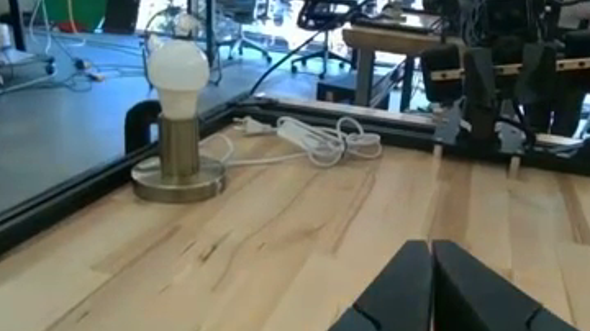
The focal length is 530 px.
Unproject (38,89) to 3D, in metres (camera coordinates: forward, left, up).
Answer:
(4.160, 1.805, 0.544)

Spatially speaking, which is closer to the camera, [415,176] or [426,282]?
[426,282]

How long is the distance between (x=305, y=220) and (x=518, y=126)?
35.9 centimetres

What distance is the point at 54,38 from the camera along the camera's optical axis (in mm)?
5185

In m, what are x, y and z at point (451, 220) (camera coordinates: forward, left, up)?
(0.537, -0.164, -0.057)

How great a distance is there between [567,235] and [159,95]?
44.0cm

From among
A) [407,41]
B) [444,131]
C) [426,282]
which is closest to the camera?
[426,282]

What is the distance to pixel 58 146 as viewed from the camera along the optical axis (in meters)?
3.183

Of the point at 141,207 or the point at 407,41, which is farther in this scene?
the point at 407,41

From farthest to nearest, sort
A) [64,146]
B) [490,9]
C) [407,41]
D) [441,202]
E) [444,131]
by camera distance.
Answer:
[64,146] > [407,41] > [444,131] > [441,202] > [490,9]

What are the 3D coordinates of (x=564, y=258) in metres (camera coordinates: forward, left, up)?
(0.468, -0.255, -0.088)

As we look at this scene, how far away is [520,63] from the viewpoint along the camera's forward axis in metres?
0.524

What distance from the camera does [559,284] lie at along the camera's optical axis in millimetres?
429

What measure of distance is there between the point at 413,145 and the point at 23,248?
486 millimetres

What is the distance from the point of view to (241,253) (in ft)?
1.546

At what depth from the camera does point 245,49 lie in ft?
16.556

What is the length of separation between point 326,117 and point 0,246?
48.6 cm

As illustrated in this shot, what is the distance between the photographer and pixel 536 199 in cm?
59.3

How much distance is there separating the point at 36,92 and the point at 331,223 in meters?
4.071

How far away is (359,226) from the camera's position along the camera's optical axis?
1.710ft

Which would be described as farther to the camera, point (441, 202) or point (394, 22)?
point (394, 22)

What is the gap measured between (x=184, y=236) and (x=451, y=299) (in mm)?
435

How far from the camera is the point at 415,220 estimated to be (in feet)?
1.756
